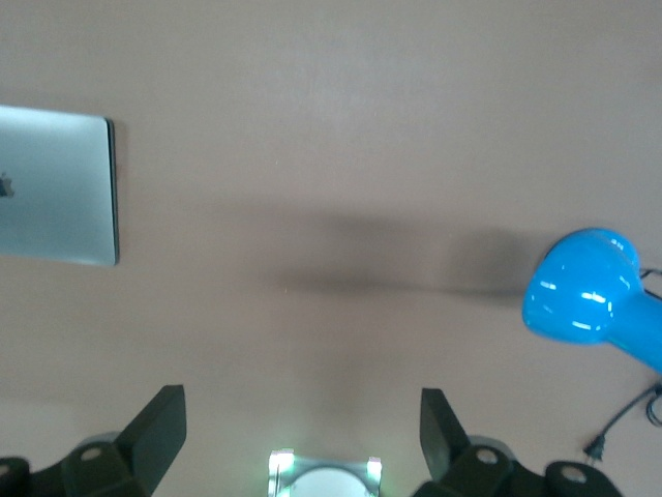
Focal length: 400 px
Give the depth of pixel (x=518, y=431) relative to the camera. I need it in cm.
66.9 cm.
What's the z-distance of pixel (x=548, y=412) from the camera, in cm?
65.8 cm.
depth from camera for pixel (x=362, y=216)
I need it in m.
0.572 m.
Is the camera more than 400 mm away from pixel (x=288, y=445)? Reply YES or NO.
YES.
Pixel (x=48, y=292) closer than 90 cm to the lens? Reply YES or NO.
YES.
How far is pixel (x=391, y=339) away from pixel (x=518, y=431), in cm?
28.1 cm.
